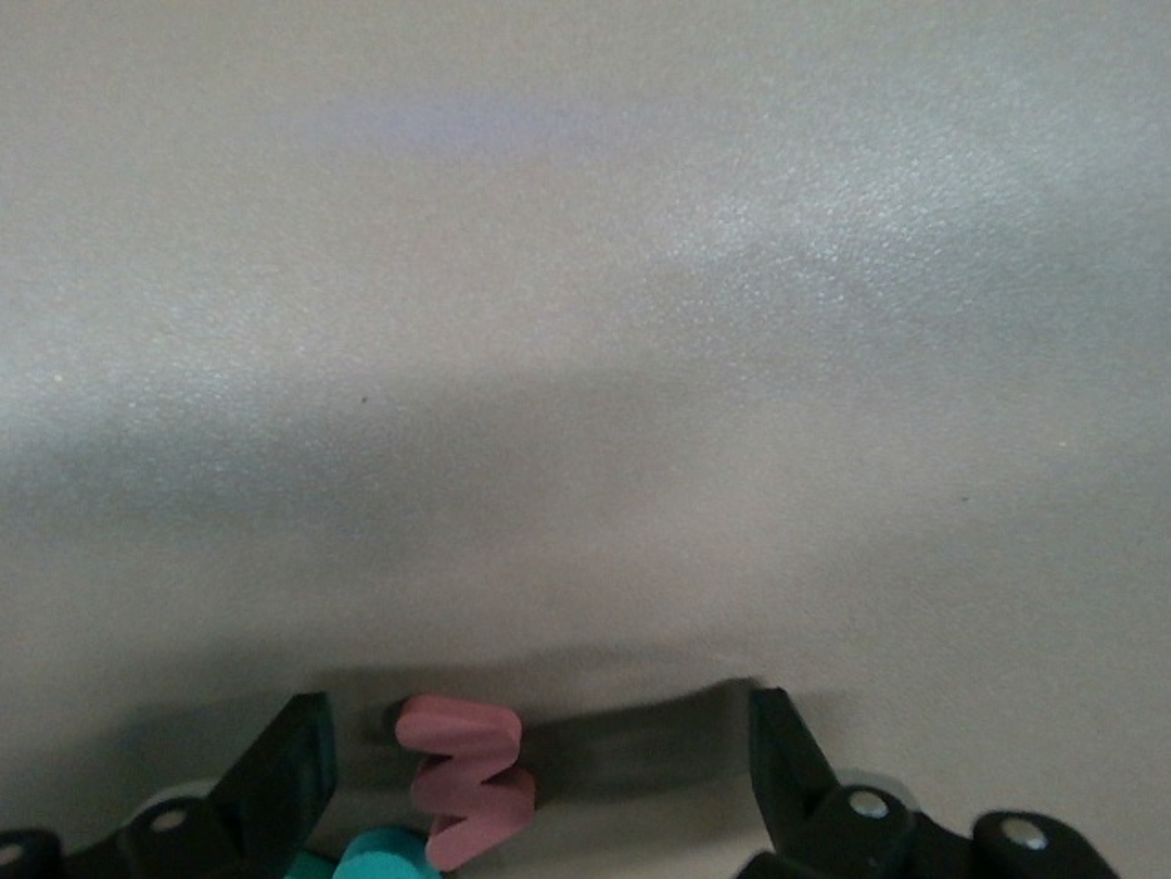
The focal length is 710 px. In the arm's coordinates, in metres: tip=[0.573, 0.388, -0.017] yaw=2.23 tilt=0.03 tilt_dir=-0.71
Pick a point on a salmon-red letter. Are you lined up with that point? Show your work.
Salmon-red letter: pixel (467, 779)
Where the gripper would land: (543, 700)
Error right in the image ≈ -0.013 m
Error up in the image ≈ -0.006 m
Image right, in the arm's axes = (cos(yaw), sin(yaw)) = (cos(2.23), sin(2.23)) = (-0.612, 0.790)
Image up, in the arm's axes = (-sin(yaw), cos(yaw)) = (-0.790, -0.612)
Move = error right × image right + error up × image up = -0.013 × (-0.612, 0.790) + (-0.006) × (-0.790, -0.612) = (0.013, -0.007) m
Target = tip + move = (0.573, 0.388) + (0.013, -0.007) = (0.586, 0.381) m
Distance to move = √(0.013² + (-0.007)²) = 0.015 m
Lined up (within 0.02 m)? 0.015 < 0.02, so yes
